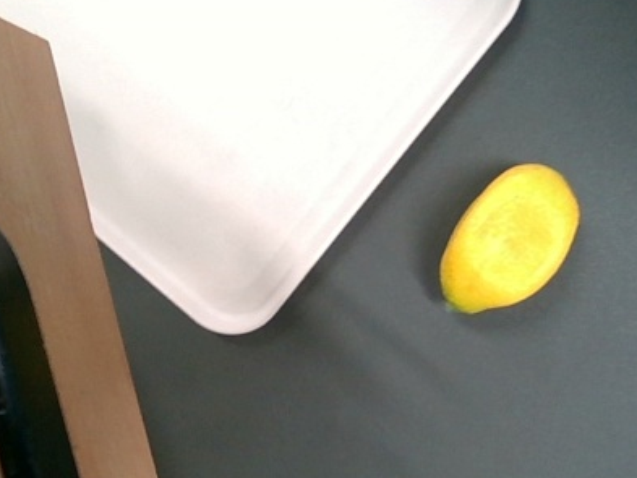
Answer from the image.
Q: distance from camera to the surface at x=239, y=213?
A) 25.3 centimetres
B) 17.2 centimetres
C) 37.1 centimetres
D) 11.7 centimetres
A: C
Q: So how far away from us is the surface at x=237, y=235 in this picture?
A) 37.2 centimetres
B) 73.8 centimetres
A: A
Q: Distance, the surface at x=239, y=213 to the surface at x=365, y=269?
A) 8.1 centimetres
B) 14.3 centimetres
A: A
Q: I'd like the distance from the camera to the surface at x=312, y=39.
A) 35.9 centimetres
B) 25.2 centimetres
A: A
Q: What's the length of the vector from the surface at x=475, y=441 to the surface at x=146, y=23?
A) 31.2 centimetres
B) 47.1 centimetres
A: A
